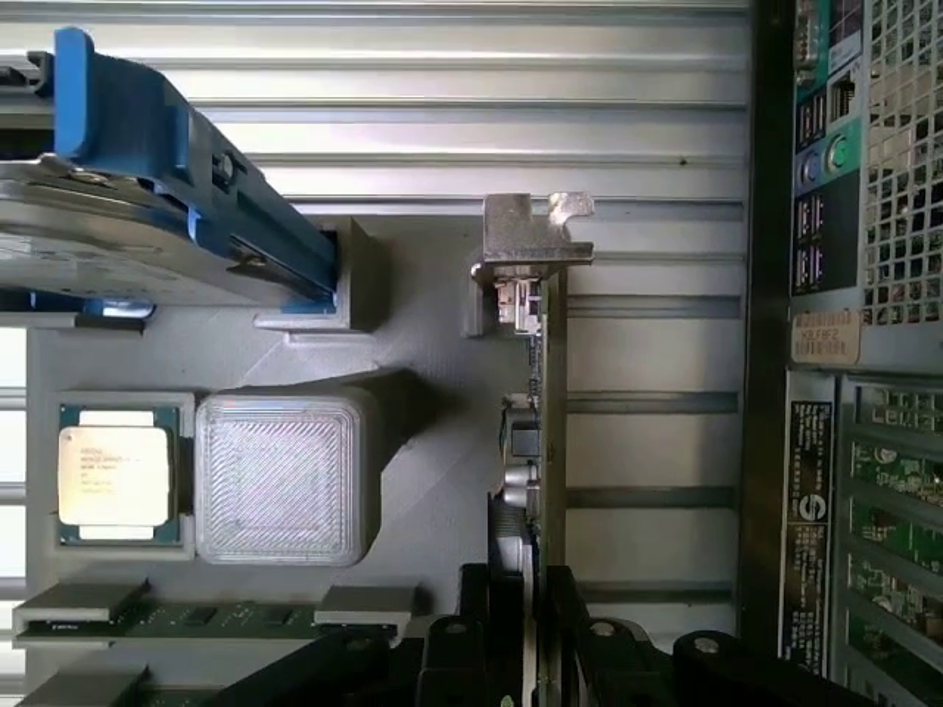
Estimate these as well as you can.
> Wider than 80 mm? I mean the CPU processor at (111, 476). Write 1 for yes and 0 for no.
0
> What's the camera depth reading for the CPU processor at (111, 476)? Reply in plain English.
Looking through the camera, the CPU processor at (111, 476) is about 212 mm away.
